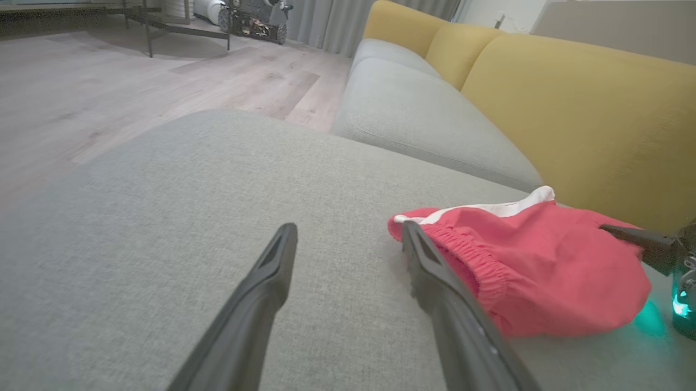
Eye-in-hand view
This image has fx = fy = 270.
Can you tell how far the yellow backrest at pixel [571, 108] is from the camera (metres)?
Roughly 0.696 m
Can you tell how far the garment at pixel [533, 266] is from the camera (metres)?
Roughly 0.206 m
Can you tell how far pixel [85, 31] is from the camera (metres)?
Roughly 1.585 m
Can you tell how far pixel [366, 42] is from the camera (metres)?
Roughly 2.244 m
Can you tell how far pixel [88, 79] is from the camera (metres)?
Roughly 1.125 m
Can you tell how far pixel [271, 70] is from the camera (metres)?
Roughly 1.944 m
